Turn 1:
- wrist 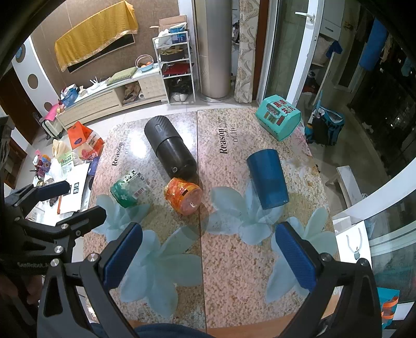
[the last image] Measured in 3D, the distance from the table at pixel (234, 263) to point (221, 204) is 13 centimetres.
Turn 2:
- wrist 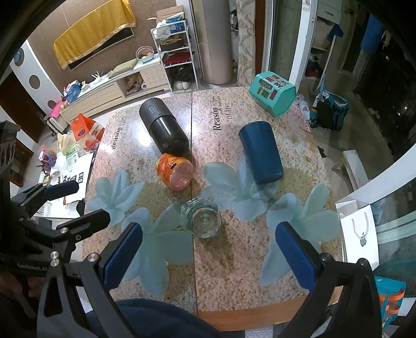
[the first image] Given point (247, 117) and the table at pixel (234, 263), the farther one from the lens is point (247, 117).
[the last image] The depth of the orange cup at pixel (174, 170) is 29 centimetres.
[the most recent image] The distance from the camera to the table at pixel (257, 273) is 26 centimetres.
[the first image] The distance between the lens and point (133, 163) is 42 centimetres.
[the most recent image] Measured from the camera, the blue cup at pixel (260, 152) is 29 centimetres away.
